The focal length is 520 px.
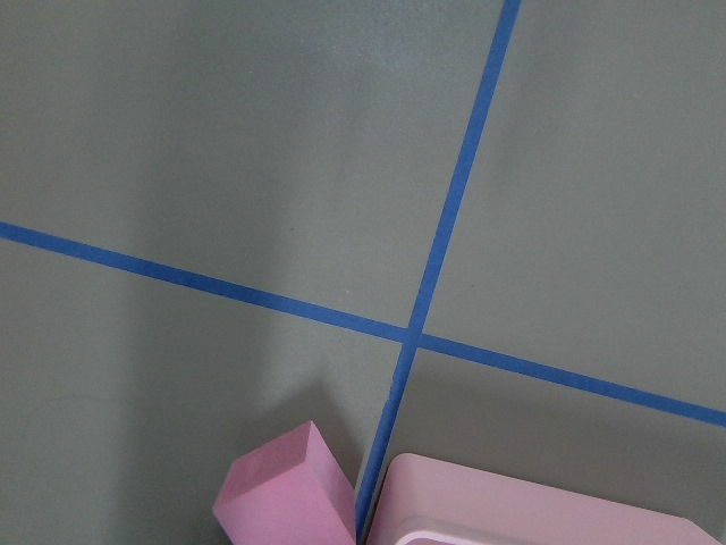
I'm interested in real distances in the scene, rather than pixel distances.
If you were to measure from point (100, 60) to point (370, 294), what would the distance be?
0.219 metres

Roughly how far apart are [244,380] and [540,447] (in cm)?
20.6

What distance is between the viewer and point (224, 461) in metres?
0.352

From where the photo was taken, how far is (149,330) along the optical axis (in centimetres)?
33.9

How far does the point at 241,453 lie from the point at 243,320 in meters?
0.091

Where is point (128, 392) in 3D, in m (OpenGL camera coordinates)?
(-0.154, -0.080, -0.344)

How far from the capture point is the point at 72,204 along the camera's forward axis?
0.327 meters

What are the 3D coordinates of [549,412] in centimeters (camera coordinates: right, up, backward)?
(12.7, -9.7, -35.6)

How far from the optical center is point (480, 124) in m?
0.329

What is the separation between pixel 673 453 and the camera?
1.191 feet

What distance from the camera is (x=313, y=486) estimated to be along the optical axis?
292 millimetres

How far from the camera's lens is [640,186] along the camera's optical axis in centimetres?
33.8

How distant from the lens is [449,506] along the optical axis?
288mm

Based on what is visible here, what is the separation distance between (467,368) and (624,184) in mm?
156

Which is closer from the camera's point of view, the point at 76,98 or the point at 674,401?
the point at 76,98

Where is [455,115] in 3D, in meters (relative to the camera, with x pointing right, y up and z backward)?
(0.058, 0.097, -0.328)

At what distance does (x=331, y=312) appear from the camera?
341mm

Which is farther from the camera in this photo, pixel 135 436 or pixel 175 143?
pixel 135 436

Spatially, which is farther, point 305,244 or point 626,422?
point 626,422

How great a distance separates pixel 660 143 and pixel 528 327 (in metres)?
0.145

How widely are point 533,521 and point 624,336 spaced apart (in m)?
0.137
